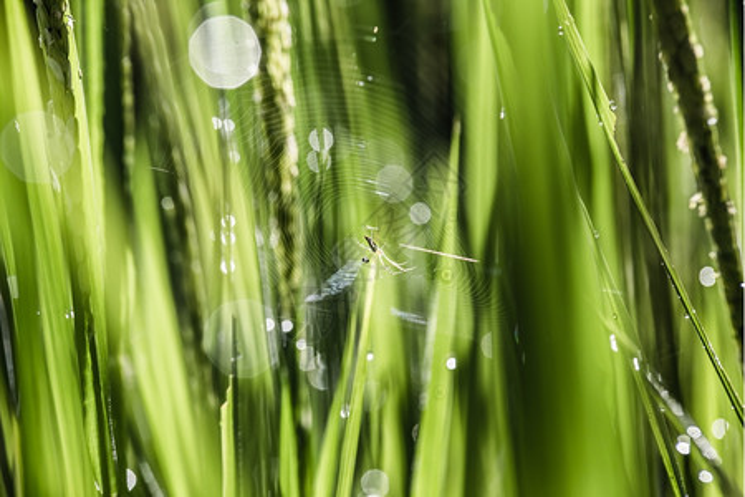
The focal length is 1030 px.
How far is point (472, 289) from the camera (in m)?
0.255
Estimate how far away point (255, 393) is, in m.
0.265
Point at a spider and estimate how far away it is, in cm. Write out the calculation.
Position in the image: (381, 255)
Opposite edges: (365, 239), (404, 272)
Apparent size = √((404 - 365)² + (272 - 239)²) = 51 px
Physical size ≈ 1.3 cm
Distance = focal length × physical size / apparent size = 1030 × 1.3 / 51 = 26.3 cm
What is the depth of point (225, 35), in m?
0.258
